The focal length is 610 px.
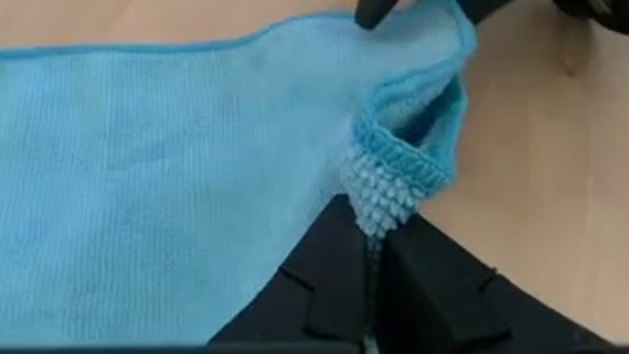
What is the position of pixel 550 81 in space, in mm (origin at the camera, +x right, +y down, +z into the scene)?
(106, -43, 272)

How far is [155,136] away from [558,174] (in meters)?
0.159

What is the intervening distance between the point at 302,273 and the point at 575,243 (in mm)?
177

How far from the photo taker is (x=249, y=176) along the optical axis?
229 mm

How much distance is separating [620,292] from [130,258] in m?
0.168

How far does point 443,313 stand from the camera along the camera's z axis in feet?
0.219

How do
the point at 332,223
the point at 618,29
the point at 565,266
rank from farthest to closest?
the point at 618,29
the point at 565,266
the point at 332,223

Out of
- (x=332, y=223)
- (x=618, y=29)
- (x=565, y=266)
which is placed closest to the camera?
(x=332, y=223)

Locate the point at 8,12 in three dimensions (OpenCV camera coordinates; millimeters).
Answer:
(-141, -76, 272)

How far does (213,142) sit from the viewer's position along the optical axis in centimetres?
23.7

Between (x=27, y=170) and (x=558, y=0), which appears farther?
(x=558, y=0)

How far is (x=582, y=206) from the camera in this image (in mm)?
234

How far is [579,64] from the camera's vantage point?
0.280 metres

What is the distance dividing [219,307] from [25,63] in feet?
0.462

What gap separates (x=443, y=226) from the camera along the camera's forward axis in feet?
0.734

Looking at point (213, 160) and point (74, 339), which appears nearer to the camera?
point (74, 339)

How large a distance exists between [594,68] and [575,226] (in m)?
0.092

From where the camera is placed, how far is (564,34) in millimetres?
291

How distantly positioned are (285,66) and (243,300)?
0.343ft

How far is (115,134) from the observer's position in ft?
0.775

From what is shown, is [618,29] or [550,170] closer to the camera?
[550,170]

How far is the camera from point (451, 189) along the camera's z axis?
234 mm

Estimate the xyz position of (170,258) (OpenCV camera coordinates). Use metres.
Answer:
(-0.049, 0.027, 0.208)
